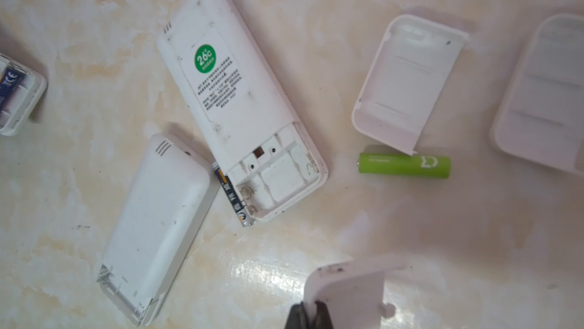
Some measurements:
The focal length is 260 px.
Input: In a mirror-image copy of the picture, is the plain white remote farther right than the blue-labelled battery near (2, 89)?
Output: no
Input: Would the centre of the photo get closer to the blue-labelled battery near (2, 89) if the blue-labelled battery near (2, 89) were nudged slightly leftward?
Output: no
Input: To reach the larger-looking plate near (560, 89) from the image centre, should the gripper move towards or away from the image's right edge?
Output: towards
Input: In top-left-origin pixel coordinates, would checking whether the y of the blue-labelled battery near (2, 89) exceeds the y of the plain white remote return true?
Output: no
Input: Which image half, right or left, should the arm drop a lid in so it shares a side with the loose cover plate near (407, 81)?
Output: right
